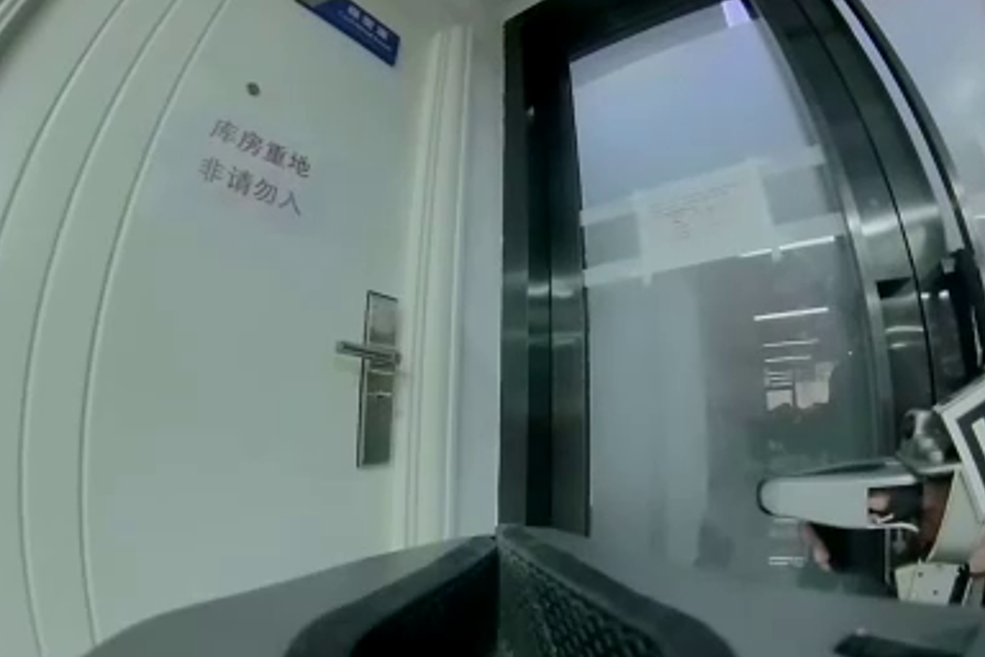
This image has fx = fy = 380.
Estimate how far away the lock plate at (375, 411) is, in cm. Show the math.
True size: about 33.7 cm
Edges: (374, 466), (381, 294)
Size in pixels = sqrt((381 - 374)^2 + (466 - 294)^2) = 172 px
Distance = focal length * true size / size in pixels = 380 * 33.7 / 172 = 74.5 cm
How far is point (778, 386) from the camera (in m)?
0.709
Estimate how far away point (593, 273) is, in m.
1.025
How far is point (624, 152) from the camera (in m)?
1.025
